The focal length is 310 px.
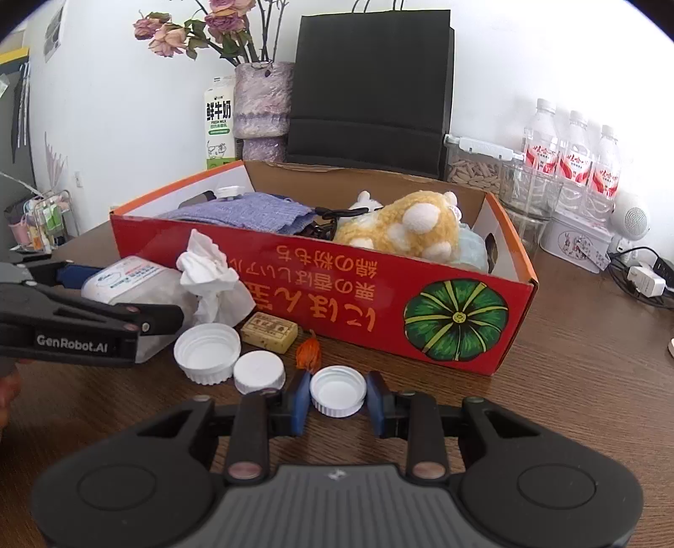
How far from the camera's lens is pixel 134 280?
17.8 cm

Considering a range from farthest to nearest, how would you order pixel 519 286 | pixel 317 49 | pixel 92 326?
pixel 317 49 > pixel 519 286 > pixel 92 326

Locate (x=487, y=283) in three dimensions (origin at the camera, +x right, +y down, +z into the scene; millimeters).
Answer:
(77, -11, 149)

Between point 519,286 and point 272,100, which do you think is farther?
point 272,100

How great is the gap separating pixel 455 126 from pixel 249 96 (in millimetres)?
365

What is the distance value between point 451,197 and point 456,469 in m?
0.188

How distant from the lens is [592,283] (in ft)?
1.024

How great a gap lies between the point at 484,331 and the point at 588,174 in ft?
1.407

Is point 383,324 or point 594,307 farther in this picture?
point 594,307

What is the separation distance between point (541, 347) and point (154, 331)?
270 millimetres

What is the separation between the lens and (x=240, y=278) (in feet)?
0.653

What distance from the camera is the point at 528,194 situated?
0.344 metres

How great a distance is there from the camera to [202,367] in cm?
16.2

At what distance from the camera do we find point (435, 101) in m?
0.352

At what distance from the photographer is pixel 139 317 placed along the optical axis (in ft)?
0.457

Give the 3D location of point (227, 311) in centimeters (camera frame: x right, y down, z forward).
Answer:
(-7.0, 0.4, 19.0)

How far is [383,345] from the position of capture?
19.5cm

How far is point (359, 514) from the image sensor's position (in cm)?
4.5

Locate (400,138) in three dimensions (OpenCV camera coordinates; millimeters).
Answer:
(91, -244, 408)

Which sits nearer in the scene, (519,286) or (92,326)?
(92,326)

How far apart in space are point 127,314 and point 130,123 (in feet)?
3.497

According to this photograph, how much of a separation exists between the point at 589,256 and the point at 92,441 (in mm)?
554

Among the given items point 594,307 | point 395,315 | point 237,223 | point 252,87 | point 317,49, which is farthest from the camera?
point 252,87
